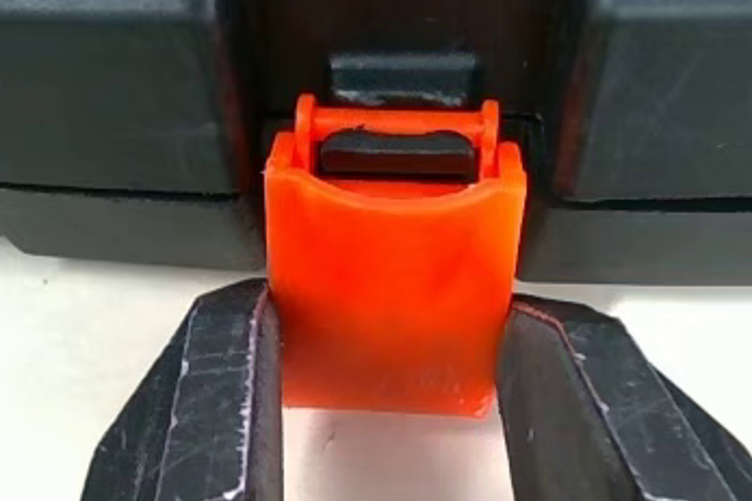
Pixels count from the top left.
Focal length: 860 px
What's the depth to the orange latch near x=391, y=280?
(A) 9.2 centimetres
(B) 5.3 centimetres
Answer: (A)
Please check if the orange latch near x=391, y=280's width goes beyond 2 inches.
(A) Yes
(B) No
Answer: (B)
